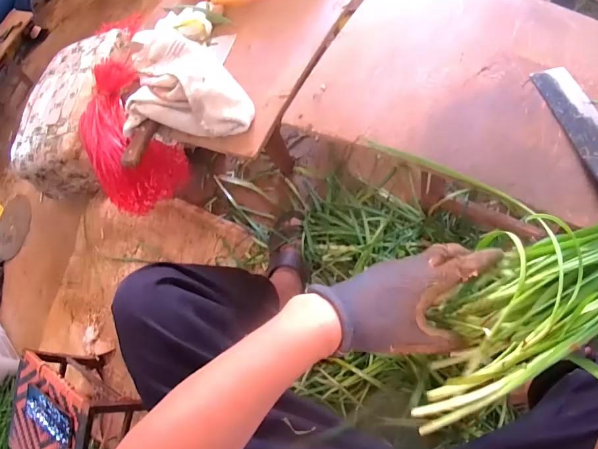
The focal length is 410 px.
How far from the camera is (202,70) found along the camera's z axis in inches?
24.18

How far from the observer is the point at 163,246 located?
105.2 cm

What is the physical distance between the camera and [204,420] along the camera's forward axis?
28.1 cm

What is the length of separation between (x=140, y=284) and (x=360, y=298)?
291 mm

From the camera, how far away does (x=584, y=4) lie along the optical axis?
0.929 metres

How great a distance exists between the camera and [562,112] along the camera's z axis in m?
0.477

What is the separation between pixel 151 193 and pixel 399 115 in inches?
20.93

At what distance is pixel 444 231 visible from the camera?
84.9 centimetres

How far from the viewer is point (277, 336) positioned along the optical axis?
30.5 cm

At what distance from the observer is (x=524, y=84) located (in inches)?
20.21

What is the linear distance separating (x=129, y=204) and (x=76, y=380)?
1.886ft

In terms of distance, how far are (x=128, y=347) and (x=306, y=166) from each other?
69.1cm

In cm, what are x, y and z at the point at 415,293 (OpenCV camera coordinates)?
(9.3, 5.6, 31.4)

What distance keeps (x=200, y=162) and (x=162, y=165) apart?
30.2 centimetres

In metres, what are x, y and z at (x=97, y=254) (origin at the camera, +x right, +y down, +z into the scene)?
(-0.612, 0.077, 1.101)

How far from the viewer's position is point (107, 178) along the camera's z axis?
0.747 m

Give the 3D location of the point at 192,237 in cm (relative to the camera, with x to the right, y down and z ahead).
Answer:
(-28.1, 2.9, 103.5)
